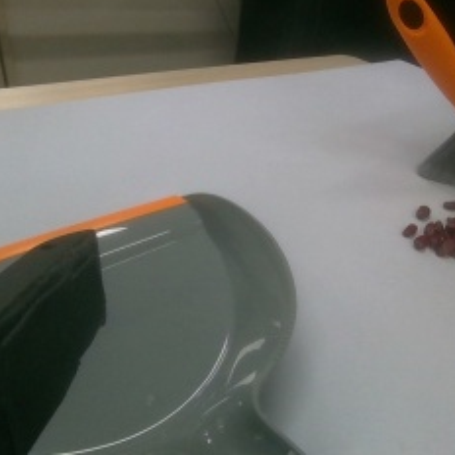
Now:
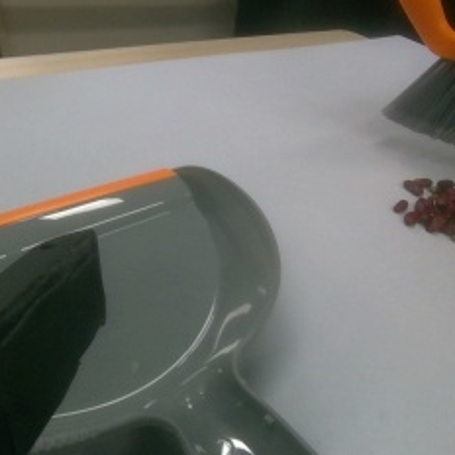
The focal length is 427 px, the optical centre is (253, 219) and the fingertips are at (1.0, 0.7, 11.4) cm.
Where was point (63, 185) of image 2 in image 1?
[70, 215]
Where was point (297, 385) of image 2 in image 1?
[316, 417]
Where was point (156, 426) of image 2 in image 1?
out of view
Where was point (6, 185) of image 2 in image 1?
[13, 216]
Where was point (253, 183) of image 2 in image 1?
[267, 212]
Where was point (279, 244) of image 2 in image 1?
[292, 273]
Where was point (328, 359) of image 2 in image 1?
[346, 389]
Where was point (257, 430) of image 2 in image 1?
out of view
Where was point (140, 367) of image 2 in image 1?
[155, 400]
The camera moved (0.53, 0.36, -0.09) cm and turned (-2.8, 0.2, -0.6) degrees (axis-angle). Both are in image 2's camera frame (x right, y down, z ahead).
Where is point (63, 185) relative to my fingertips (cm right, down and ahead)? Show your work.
Same point in image 1: (70, 215)
Lens distortion: small
With the camera's turn undone = (70, 215) rotated by (2.8, -0.2, 0.6) degrees = (68, 192)
Disparity in y = 192 − 185 = 7 px, too small to triangulate
Estimated depth ≈ 25.2 cm
Right of the camera = (x − centre x) × depth ÷ focal length = (63 − 253) × 25.2 ÷ 427 = -11.2 cm
Down from the camera = (y − centre y) × depth ÷ focal length = (185 − 219) × 25.2 ÷ 427 = -2.0 cm
From the fingertips = (right, down, depth) − fingertips = (-11.2, -2.0, 25.2) − (1.0, 0.7, 11.4) = (-12.2, -2.7, 13.8) cm
Between the fingers? no
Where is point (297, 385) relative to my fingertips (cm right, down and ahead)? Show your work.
Same point in image 1: (316, 417)
Lens distortion: small, but the parallax is too slight for a reliable depth
Estimated depth ≈ 17.4 cm
Right of the camera = (x − centre x) × depth ÷ focal length = (297 − 253) × 17.4 ÷ 427 = 1.8 cm
Down from the camera = (y − centre y) × depth ÷ focal length = (385 − 219) × 17.4 ÷ 427 = 6.8 cm
From the fingertips = (right, down, depth) − fingertips = (1.8, 6.8, 17.4) − (1.0, 0.7, 11.4) = (0.8, 6.1, 6.0) cm
Between the fingers? no
